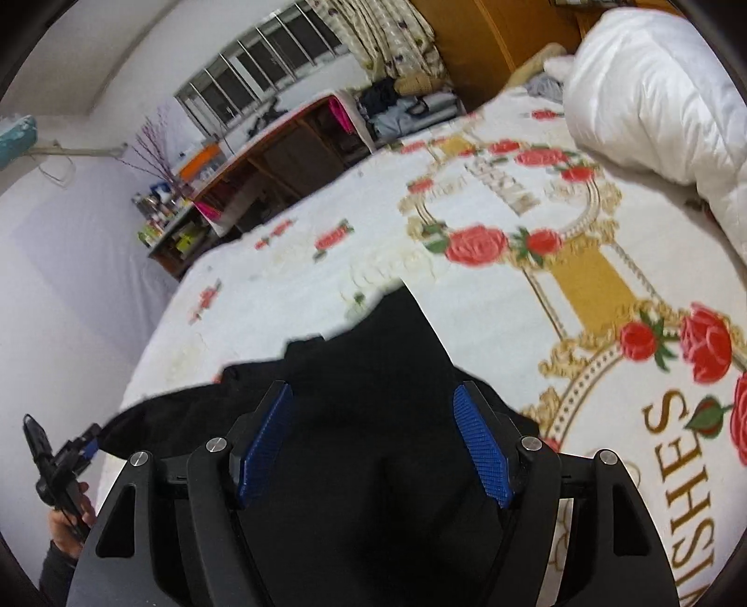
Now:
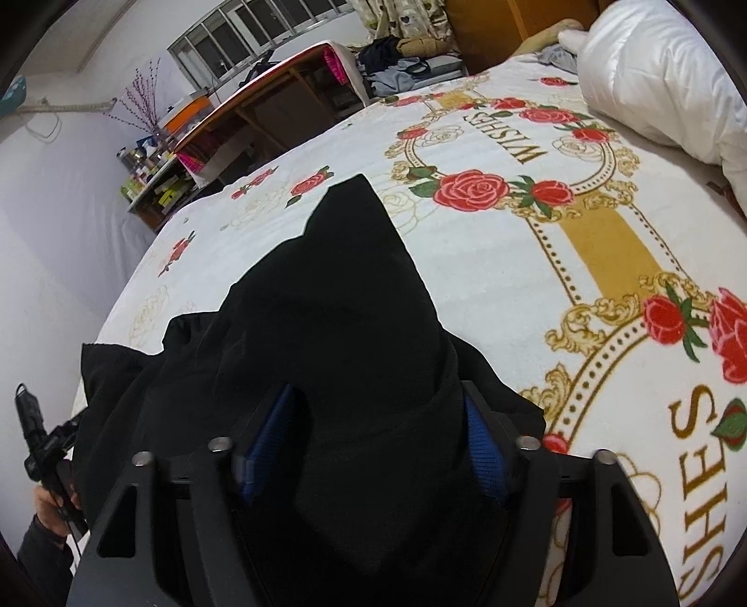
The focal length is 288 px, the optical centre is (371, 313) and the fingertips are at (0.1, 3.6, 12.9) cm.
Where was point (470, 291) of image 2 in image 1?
[480, 336]
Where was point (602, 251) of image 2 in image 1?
[585, 291]
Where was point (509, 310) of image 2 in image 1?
[510, 350]
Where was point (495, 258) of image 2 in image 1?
[499, 308]
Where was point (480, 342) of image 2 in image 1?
[489, 376]
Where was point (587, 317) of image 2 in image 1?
[571, 349]
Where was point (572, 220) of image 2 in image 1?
[561, 266]
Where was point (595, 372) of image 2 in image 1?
[579, 390]
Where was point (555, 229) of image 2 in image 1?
[547, 277]
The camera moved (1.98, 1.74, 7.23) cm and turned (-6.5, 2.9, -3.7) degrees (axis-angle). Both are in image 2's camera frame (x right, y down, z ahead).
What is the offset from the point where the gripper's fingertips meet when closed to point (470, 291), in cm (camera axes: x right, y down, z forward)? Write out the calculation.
Match in image 1: (480, 336)
Lens distortion: too large to triangulate
Estimated depth ≈ 23.7 cm
Right of the camera ≈ 8.5 cm
Down from the camera ≈ -1.9 cm
Offset = (right, down, depth) - fingertips = (8.5, -1.9, 23.7) - (0.1, 3.6, 12.9) = (8.4, -5.5, 10.8) cm
Between the fingers? no
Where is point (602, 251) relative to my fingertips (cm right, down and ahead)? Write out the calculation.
Match in image 1: (585, 291)
Lens distortion: too large to triangulate
Estimated depth ≈ 19.8 cm
Right of the camera ≈ 21.4 cm
Down from the camera ≈ -5.7 cm
Offset = (right, down, depth) - fingertips = (21.4, -5.7, 19.8) - (0.1, 3.6, 12.9) = (21.3, -9.3, 6.9) cm
Between the fingers? no
